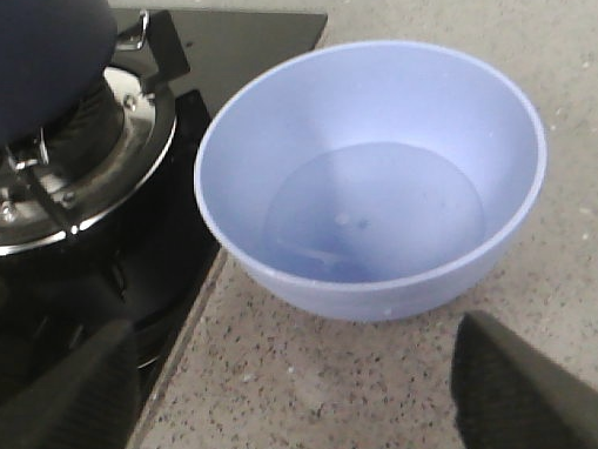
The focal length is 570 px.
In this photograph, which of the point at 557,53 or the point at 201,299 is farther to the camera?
the point at 557,53

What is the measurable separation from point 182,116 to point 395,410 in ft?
0.789

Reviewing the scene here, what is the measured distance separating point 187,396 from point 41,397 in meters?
0.193

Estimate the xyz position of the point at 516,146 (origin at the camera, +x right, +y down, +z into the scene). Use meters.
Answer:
(0.095, -0.034, 0.251)

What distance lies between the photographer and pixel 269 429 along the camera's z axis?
253 mm

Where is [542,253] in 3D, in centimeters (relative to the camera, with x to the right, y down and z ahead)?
(11.9, 1.4, 28.3)

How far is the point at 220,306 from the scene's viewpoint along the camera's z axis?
29.6 cm

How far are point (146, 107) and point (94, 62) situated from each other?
8.0 cm

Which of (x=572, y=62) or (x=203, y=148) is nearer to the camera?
(x=203, y=148)

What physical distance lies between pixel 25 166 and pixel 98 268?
68mm

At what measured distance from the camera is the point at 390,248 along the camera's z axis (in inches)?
11.45

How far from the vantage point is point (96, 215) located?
0.335 meters

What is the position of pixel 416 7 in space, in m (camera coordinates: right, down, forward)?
(0.088, -0.163, 0.428)

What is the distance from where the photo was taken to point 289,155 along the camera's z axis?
0.312 m

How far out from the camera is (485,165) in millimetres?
282

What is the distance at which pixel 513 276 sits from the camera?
0.910 ft

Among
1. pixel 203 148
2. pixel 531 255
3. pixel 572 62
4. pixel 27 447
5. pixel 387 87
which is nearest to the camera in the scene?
pixel 27 447

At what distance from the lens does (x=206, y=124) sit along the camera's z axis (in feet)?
1.252

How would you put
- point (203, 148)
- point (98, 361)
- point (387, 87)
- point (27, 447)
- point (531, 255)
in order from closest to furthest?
point (27, 447) → point (98, 361) → point (203, 148) → point (531, 255) → point (387, 87)

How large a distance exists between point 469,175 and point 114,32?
0.707 feet

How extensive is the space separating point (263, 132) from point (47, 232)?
13.9cm

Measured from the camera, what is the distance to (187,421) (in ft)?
0.859
